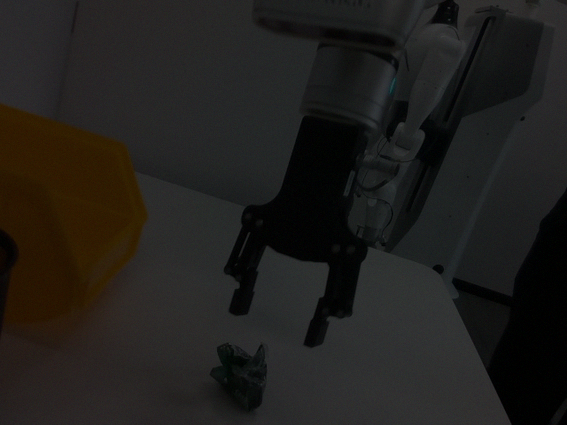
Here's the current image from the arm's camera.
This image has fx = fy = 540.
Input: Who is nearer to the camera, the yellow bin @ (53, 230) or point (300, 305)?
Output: the yellow bin @ (53, 230)
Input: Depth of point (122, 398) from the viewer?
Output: about 35.7 centimetres
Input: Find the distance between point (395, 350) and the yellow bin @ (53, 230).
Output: about 33.6 centimetres
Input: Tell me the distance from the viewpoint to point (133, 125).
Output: about 81.5 centimetres
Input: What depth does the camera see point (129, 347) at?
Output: about 40.9 centimetres
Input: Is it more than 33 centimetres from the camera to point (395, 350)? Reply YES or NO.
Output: YES
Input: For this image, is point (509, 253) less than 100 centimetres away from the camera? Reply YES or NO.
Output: NO
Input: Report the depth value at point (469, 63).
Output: about 188.0 centimetres
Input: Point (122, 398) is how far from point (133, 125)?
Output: about 53.6 centimetres
